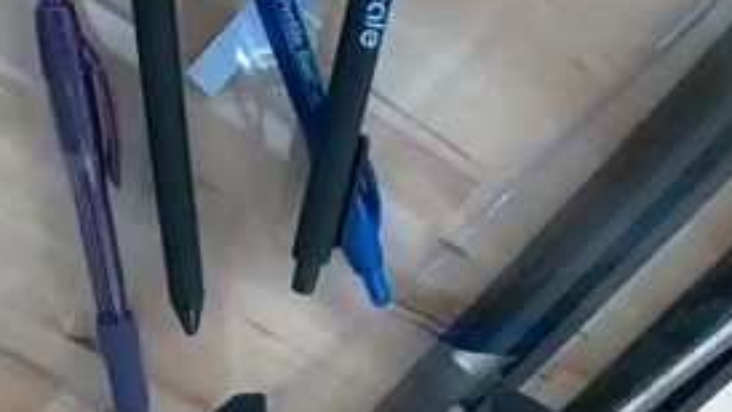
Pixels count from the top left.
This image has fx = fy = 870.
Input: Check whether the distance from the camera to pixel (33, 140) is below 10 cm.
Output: No
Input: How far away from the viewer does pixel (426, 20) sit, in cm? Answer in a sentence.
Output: Along the camera's viewing axis, pixel (426, 20) is 22.8 cm out.
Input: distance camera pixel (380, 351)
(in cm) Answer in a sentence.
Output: The distance between the lens and pixel (380, 351) is 27.2 cm.
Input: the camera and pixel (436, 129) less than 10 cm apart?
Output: No
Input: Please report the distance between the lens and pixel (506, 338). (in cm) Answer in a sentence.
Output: In this image, the depth of pixel (506, 338) is roughly 26.7 cm.
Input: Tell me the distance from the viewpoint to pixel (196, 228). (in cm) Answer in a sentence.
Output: In this image, the depth of pixel (196, 228) is roughly 23.7 cm.
